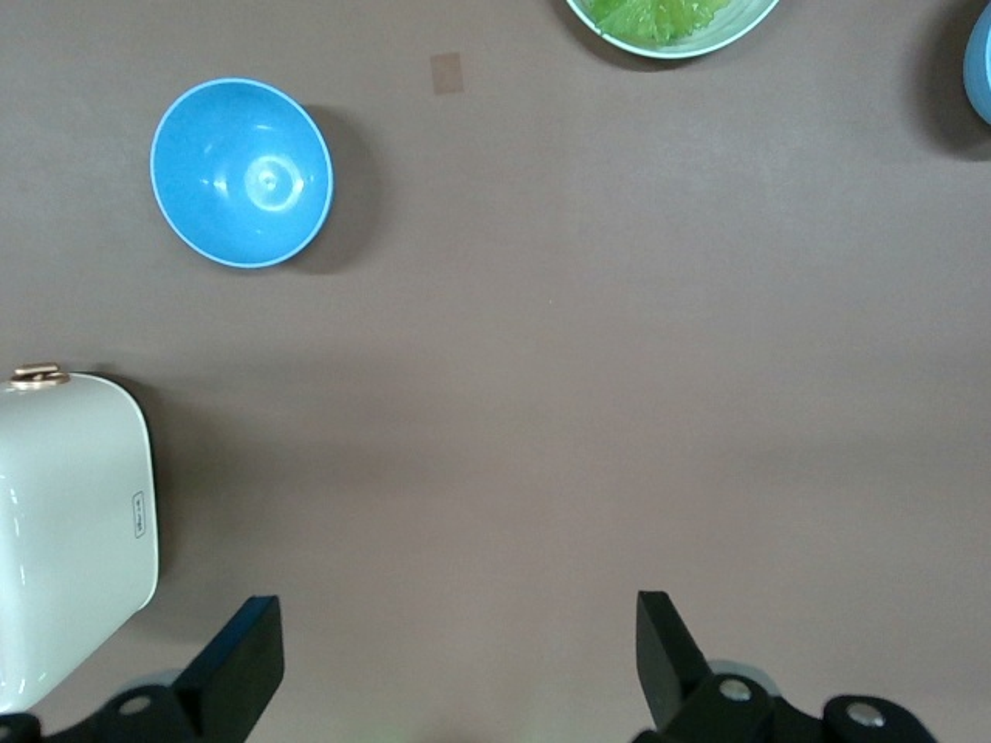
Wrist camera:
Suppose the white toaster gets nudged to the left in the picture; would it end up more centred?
no
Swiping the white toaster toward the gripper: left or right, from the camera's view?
right
